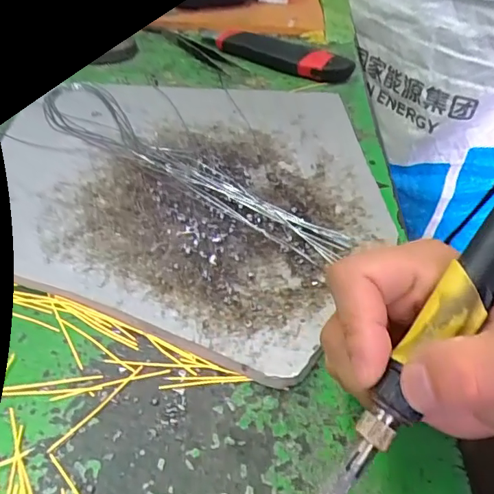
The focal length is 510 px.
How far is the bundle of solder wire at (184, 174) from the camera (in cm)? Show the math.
Edge pixels: (49, 93), (348, 250)
Real size across the line of sight ≈ 22.8 cm
Size in pixels = √((348 - 49)² + (250 - 93)²) = 338 px
Depth = focal length × real size / size in pixels = 510 × 22.8 / 338 = 34.4 cm
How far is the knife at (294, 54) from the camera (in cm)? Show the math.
Edge pixels: (217, 38), (352, 73)
Real size across the line of sight ≈ 13.5 cm
Size in pixels = √((352 - 217)² + (73 - 38)²) = 139 px
Depth = focal length × real size / size in pixels = 510 × 13.5 / 139 = 49.5 cm
